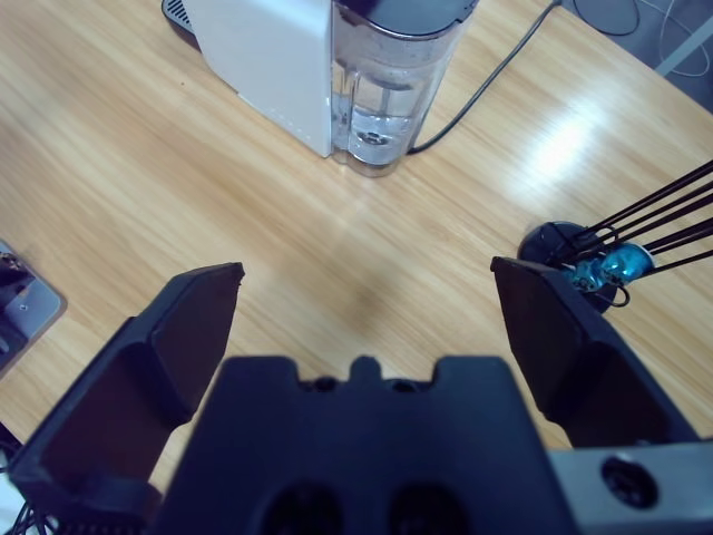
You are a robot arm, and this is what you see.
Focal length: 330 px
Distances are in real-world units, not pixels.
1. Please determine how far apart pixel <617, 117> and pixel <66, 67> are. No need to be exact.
67 cm
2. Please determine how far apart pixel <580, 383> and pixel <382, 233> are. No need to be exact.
28 cm
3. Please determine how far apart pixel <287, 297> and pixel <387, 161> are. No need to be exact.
17 cm
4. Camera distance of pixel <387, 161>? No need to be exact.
34 cm
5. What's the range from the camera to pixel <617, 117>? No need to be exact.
42 cm
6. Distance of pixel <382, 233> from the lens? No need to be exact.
35 cm
